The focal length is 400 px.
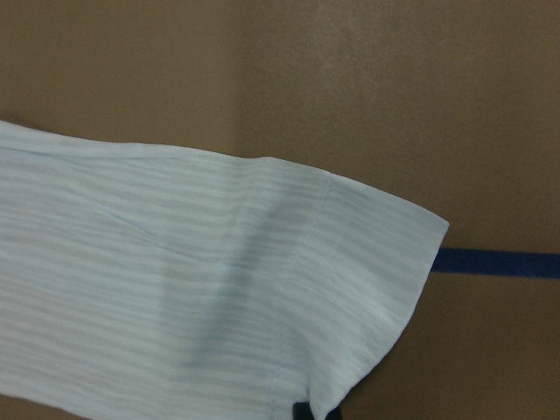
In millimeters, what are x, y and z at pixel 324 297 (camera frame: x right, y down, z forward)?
(17, 36, 162)

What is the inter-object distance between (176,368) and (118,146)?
0.324ft

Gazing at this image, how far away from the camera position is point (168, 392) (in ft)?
0.556

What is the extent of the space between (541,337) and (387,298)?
62 millimetres

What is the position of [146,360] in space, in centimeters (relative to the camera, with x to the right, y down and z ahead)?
(-5.7, 6.4, 17.1)

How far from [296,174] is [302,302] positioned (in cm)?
5.2

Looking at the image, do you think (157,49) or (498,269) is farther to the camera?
(157,49)

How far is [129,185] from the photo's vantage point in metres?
0.175

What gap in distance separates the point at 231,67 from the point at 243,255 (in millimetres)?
83

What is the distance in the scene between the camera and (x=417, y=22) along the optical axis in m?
0.173

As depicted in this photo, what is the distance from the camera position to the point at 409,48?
0.173 meters

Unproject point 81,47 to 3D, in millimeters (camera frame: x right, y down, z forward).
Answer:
(-92, -75, 187)

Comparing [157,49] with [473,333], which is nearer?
[473,333]

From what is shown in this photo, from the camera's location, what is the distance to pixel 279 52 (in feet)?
0.585

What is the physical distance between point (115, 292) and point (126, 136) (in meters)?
0.069

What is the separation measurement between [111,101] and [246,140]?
6.5 centimetres

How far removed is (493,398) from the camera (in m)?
0.159

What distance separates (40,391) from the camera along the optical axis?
176 millimetres

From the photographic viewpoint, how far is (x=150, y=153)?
17.6 centimetres

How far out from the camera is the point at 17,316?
179 millimetres
